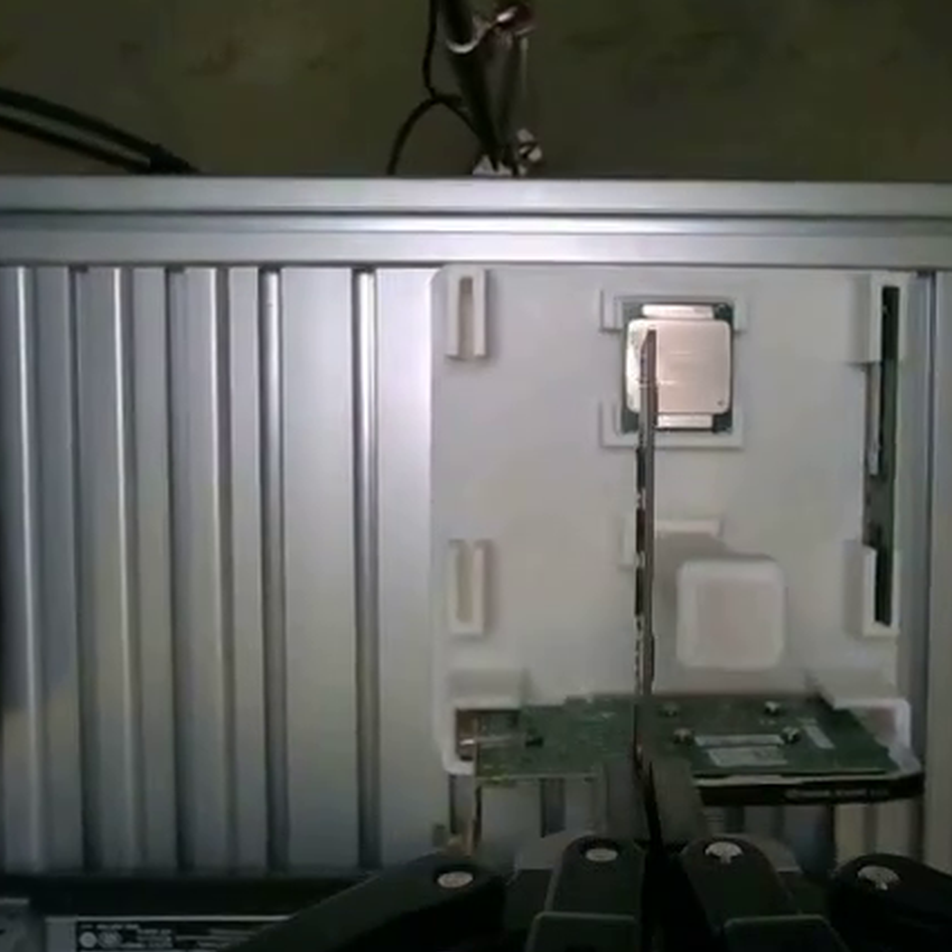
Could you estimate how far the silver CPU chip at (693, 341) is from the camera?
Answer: 0.35 m
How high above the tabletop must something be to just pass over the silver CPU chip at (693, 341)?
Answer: 0.02 m
